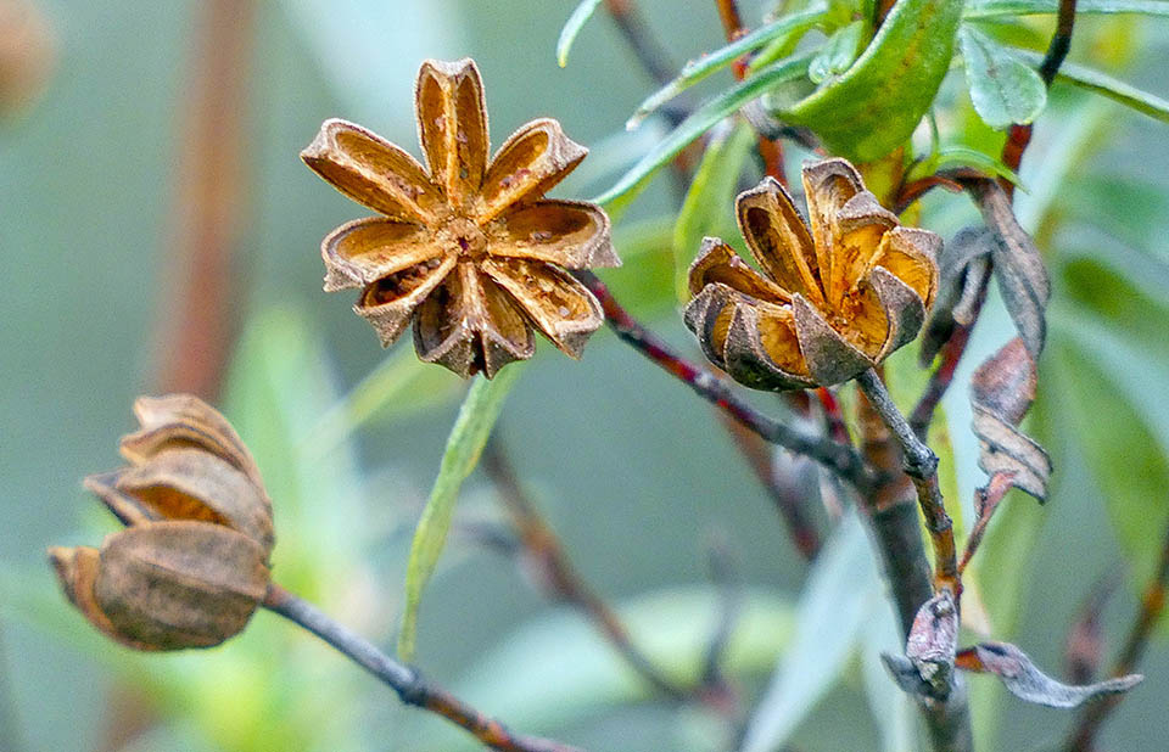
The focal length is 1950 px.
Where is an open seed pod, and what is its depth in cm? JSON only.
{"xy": [811, 284], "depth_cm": 8.9}
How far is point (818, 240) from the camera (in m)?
0.089
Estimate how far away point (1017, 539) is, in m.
0.138
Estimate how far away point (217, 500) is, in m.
0.107
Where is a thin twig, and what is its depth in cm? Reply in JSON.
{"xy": [907, 567], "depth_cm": 10.0}
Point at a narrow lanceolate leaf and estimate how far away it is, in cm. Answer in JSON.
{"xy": [447, 492], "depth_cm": 10.5}
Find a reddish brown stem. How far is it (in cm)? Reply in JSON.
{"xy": [723, 394], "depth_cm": 10.1}
